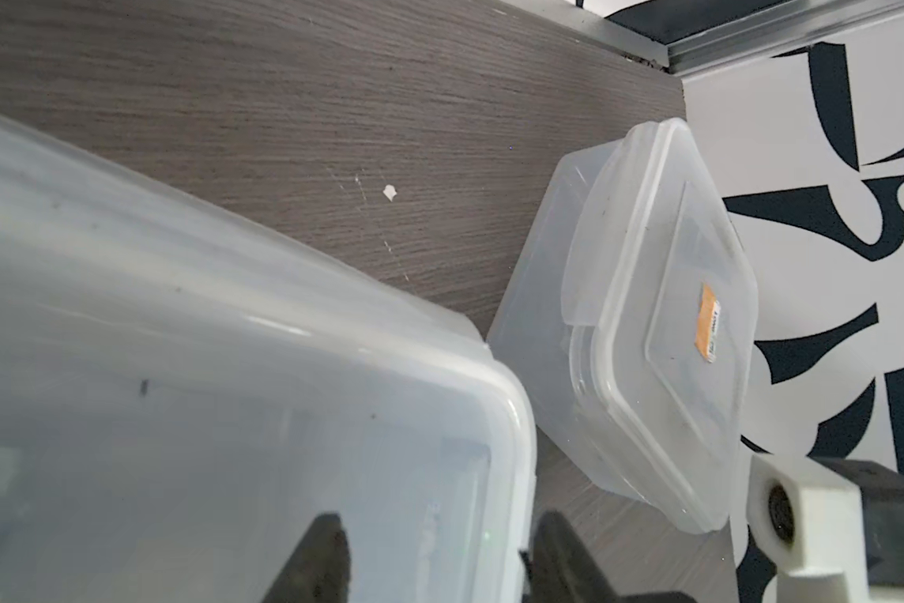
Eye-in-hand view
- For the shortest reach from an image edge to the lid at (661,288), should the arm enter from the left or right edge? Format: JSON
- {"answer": "right"}
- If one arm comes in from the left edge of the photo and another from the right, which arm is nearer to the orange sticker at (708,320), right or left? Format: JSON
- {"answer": "right"}
